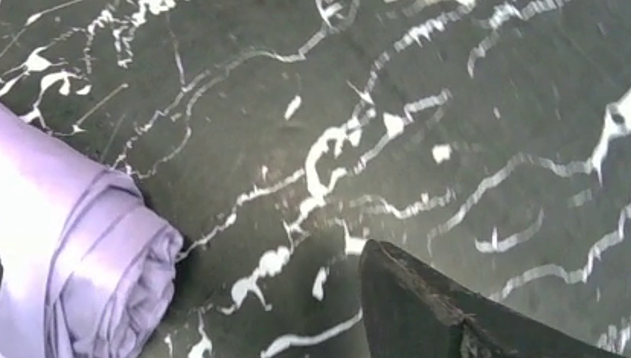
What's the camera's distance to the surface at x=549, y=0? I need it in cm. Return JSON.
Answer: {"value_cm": 27.2}
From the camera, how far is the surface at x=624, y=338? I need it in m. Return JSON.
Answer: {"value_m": 0.259}
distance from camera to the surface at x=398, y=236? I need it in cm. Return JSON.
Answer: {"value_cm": 26.0}
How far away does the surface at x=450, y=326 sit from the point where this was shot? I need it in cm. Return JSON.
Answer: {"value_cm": 10.0}
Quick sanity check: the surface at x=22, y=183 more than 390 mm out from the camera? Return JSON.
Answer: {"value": false}
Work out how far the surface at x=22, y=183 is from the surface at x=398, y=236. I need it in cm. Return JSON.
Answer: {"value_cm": 14.0}
